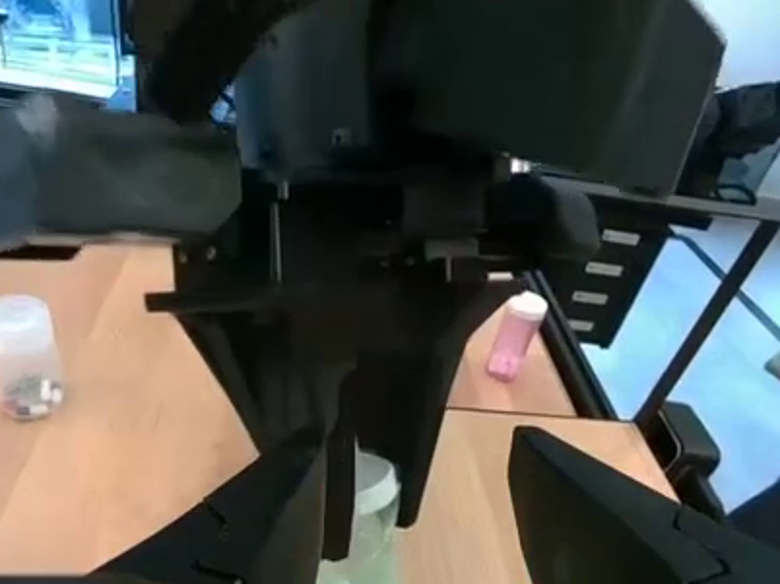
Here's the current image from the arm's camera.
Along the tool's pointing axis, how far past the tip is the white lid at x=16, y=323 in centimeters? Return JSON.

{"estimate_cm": 20.3}

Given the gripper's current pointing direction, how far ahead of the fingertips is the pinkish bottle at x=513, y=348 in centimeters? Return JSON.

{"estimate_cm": 31.5}

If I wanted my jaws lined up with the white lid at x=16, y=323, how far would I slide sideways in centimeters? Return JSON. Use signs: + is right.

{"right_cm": -18.4}

